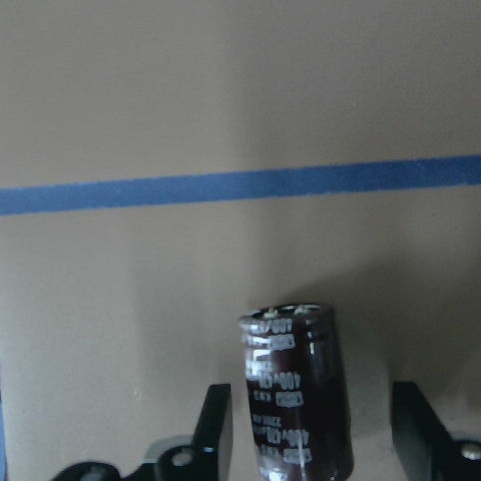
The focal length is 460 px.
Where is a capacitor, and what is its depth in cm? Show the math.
Position in the image: (299, 408)
Edge pixels: (248, 400), (345, 388)
Apparent span = √((345 - 248)² + (400 - 388)²) = 98 px
Real span ≈ 3.0 cm
Distance = focal length × real span / apparent span = 460 × 3.0 / 98 = 14.1 cm
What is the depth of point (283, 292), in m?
0.16
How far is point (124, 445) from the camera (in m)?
0.17
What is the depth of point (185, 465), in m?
0.11
